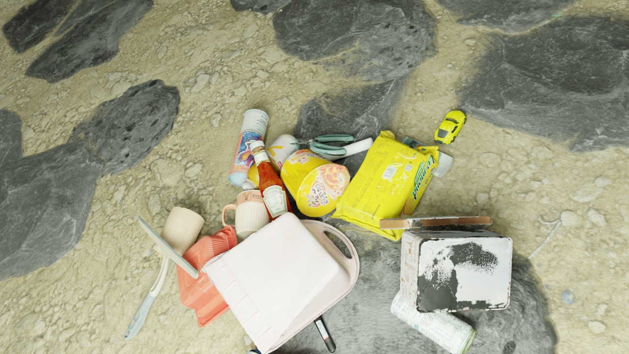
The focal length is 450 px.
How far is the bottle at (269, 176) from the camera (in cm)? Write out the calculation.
Opposite edges: (255, 141), (281, 214)
Actual size: about 17.8 cm
Apparent size = sqrt((281 - 255)^2 + (214 - 141)^2) = 77 px
Distance = focal length * actual size / apparent size = 450 * 17.8 / 77 = 104.0 cm
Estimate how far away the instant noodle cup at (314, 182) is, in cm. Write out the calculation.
Opposite edges: (283, 164), (340, 197)
Actual size: about 15.2 cm
Apparent size = sqrt((340 - 283)^2 + (197 - 164)^2) = 66 px
Distance = focal length * actual size / apparent size = 450 * 15.2 / 66 = 103.6 cm
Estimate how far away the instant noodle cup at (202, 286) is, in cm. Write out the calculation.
Opposite edges: (216, 231), (203, 327)
Actual size: about 20.7 cm
Apparent size = sqrt((216 - 203)^2 + (327 - 231)^2) = 97 px
Distance = focal length * actual size / apparent size = 450 * 20.7 / 97 = 96.0 cm
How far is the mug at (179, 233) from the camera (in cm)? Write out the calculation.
Opposite edges: (191, 209), (172, 248)
Actual size: about 10.2 cm
Apparent size = sqrt((191 - 172)^2 + (248 - 209)^2) = 43 px
Distance = focal length * actual size / apparent size = 450 * 10.2 / 43 = 106.7 cm
